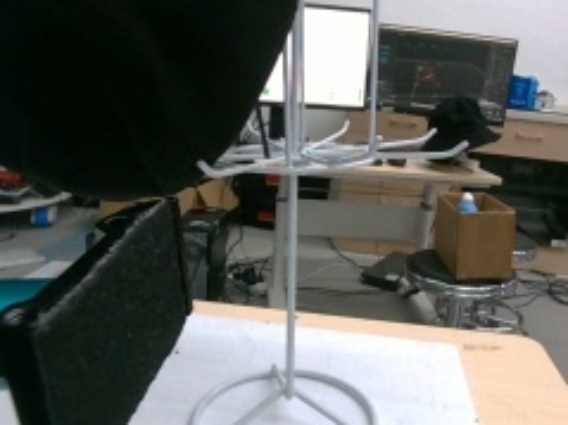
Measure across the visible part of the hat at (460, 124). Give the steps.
Real size ≈ 18.7 cm
Endpoints: (428, 124), (486, 124)
Apparent size = 486 - 428 = 58 px
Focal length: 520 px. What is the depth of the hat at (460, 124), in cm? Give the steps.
Distance from the camera = focal length * real size / apparent size = 520 * 18.7 / 58 = 167.7 cm
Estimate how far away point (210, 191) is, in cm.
280.7
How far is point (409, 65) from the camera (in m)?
1.987
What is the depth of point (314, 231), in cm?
212.0
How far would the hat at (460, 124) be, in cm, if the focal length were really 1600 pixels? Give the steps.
Distance from the camera = focal length * real size / apparent size = 1600 * 18.7 / 58 = 515.9 cm
